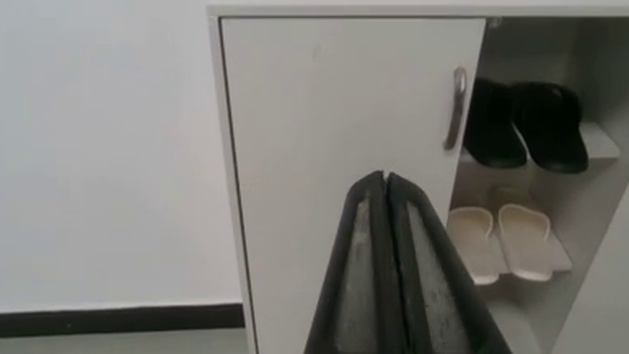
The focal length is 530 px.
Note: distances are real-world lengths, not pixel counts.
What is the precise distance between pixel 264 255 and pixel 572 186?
0.51 m

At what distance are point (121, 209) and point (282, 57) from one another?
59.8 cm

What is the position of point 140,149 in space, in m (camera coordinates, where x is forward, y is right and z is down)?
(0.921, -0.290, -0.045)

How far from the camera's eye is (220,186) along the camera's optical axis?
3.183 feet

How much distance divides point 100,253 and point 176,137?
12.49 inches

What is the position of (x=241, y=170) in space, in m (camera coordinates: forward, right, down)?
(0.586, -0.077, -0.006)

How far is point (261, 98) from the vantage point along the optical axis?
54.0cm

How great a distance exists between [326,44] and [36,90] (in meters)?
0.55

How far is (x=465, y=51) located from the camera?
0.53 m

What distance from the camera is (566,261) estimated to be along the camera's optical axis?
84.4cm

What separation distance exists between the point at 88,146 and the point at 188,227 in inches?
8.98

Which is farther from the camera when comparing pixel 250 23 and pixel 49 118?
pixel 49 118

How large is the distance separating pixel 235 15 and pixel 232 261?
674mm

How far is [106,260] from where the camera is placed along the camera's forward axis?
106.3 cm

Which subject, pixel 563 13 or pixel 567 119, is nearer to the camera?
pixel 563 13

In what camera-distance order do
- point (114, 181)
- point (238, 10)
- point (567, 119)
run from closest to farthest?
point (238, 10) → point (567, 119) → point (114, 181)

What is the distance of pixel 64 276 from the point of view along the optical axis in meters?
1.08

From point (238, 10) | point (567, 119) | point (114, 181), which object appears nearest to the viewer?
point (238, 10)

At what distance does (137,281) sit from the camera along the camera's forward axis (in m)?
1.10

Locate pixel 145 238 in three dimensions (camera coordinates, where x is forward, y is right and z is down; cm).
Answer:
(103.6, -32.1, 11.9)

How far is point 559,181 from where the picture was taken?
88.2 centimetres

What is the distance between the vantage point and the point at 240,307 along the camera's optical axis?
1.14 m

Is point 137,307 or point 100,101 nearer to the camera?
point 100,101
